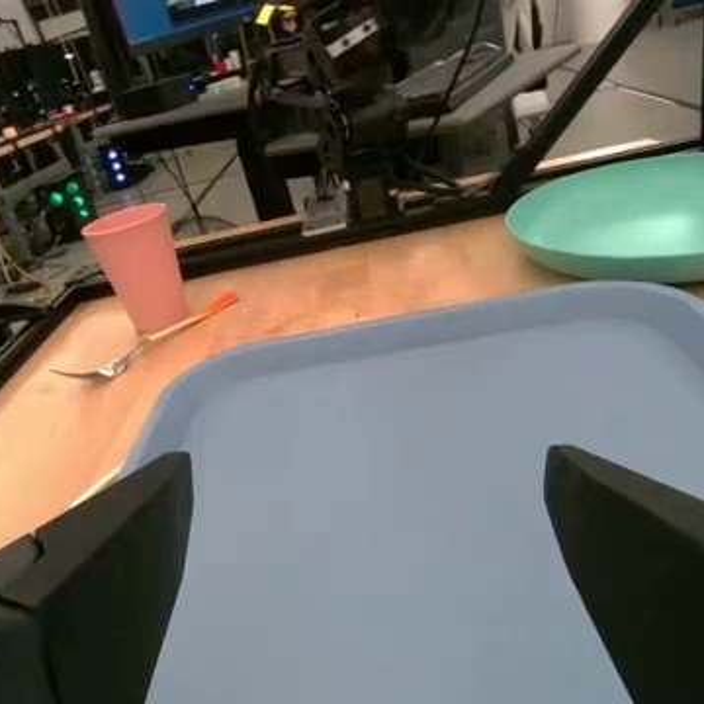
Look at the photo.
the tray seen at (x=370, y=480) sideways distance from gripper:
right by 25 millimeters
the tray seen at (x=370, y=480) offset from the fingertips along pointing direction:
206 millimeters
